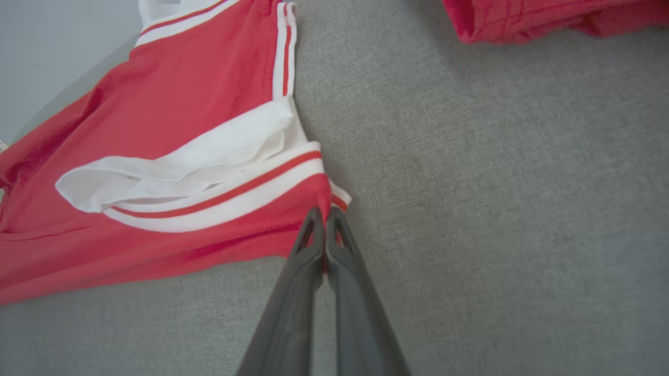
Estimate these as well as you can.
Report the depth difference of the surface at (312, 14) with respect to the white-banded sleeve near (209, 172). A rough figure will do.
3cm
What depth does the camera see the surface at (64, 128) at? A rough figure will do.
23cm
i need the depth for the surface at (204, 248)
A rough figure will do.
15cm
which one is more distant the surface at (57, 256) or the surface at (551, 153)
the surface at (57, 256)
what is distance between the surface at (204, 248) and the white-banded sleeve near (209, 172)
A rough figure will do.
4cm
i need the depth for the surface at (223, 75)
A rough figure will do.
17cm
